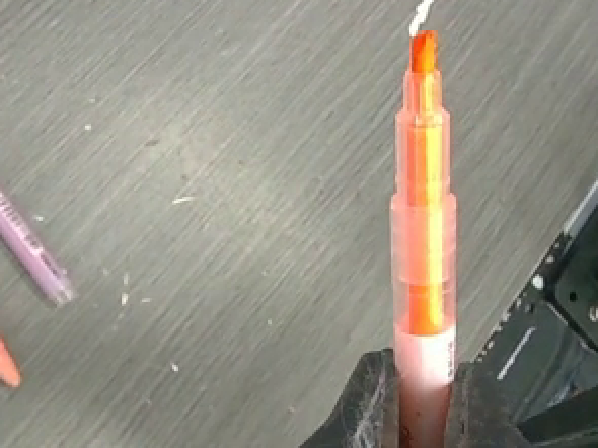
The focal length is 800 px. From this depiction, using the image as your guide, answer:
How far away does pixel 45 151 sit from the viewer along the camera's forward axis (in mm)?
358

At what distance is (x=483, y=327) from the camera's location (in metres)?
0.438

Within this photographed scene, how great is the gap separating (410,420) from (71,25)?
29.6 cm

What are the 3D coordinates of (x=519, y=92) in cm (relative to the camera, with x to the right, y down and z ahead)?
(13.1, -7.8, 46.2)

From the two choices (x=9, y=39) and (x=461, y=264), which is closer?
(x=9, y=39)

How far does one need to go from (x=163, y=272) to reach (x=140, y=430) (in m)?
0.071

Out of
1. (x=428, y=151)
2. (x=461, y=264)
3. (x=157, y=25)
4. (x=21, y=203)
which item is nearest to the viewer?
(x=428, y=151)

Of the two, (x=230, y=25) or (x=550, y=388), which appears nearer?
(x=230, y=25)

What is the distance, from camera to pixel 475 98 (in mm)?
449

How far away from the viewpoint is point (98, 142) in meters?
0.367

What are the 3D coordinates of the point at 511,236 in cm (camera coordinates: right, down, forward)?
(12.4, 0.7, 45.1)

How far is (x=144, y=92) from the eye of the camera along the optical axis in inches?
14.83

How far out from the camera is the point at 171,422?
1.204 feet

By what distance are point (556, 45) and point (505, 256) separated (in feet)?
0.449

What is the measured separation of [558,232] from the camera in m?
0.466

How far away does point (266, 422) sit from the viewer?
38.4cm

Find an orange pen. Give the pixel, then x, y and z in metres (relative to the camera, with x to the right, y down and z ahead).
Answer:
(422, 236), at (0.018, 0.002, 0.116)

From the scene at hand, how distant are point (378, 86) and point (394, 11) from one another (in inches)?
1.71
